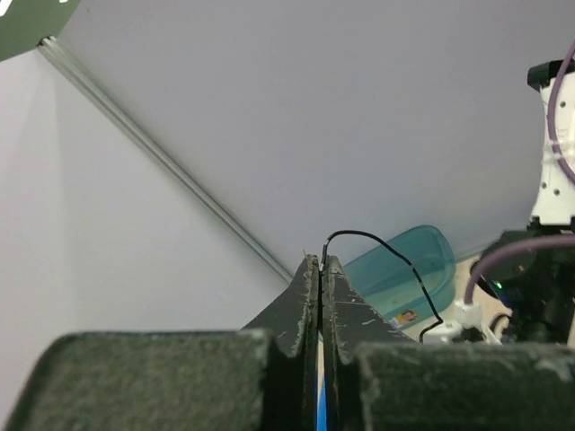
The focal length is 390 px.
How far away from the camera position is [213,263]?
0.993 meters

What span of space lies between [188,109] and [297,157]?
278 mm

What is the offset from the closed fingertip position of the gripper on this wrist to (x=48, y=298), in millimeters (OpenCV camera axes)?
(-420, 123, 549)

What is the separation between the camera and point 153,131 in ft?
3.243

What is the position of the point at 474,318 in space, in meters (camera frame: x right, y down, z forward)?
(0.161, 0.088, 0.319)

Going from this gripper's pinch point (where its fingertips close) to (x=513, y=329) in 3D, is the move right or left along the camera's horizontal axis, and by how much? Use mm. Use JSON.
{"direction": "right", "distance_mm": 215}

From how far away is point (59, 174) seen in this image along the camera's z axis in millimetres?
812

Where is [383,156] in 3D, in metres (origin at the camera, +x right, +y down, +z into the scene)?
(0.218, -0.134, 0.867)

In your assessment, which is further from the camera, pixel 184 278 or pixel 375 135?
pixel 184 278

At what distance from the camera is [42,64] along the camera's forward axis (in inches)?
35.33

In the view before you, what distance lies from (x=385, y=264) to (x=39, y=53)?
0.951 meters

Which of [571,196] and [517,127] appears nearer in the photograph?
[571,196]

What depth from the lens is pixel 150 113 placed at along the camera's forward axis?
3.152 feet

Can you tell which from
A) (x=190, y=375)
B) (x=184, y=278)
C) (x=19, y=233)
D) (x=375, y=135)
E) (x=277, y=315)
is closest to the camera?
(x=190, y=375)

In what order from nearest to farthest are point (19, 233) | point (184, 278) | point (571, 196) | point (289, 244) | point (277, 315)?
point (277, 315), point (571, 196), point (19, 233), point (184, 278), point (289, 244)

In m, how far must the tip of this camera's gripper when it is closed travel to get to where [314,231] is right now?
0.897

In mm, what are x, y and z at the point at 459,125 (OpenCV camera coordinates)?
(360, -189, 782)

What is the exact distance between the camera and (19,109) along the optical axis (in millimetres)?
811

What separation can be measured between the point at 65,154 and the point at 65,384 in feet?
3.048

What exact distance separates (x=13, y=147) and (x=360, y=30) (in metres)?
0.692

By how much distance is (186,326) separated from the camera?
0.860m

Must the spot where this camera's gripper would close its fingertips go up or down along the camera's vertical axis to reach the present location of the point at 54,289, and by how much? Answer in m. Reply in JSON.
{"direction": "down", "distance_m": 0.110}

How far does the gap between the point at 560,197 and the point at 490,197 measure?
48.6 centimetres

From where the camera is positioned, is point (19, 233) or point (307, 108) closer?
point (19, 233)

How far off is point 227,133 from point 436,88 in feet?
1.574

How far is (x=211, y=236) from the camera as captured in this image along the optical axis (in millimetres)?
1029

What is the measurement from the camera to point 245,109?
89.1 cm
